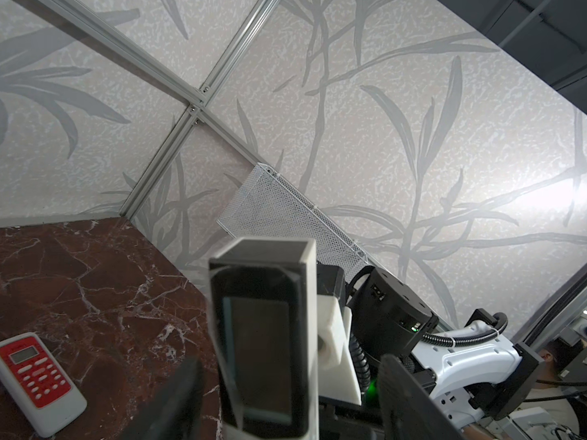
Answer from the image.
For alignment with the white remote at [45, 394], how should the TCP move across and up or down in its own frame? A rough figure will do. Left by 0.31 m, then down by 0.26 m
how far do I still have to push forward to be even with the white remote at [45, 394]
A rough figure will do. 0.16 m
